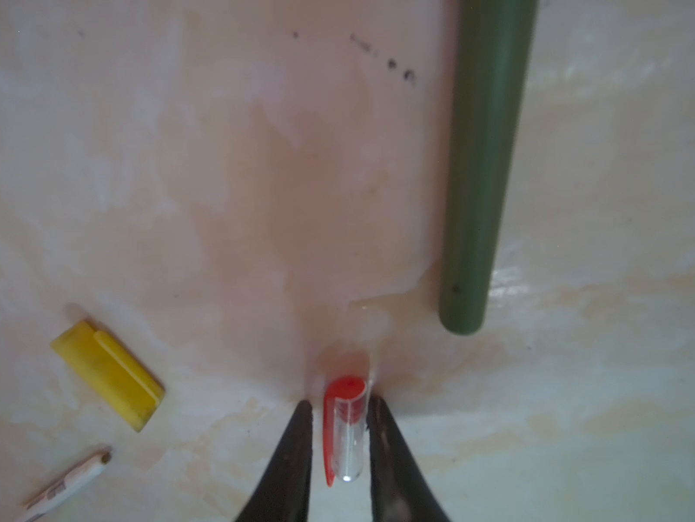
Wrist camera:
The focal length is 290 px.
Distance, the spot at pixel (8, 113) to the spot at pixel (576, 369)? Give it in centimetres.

around 16.7cm

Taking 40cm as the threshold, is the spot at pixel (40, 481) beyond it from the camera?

no

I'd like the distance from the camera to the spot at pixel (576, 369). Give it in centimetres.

around 8.1cm

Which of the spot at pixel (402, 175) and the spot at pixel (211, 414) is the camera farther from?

the spot at pixel (211, 414)

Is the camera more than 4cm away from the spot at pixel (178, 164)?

yes

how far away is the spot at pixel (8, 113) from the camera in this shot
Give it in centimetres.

around 7.5cm

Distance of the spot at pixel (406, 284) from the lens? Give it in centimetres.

around 7.8cm

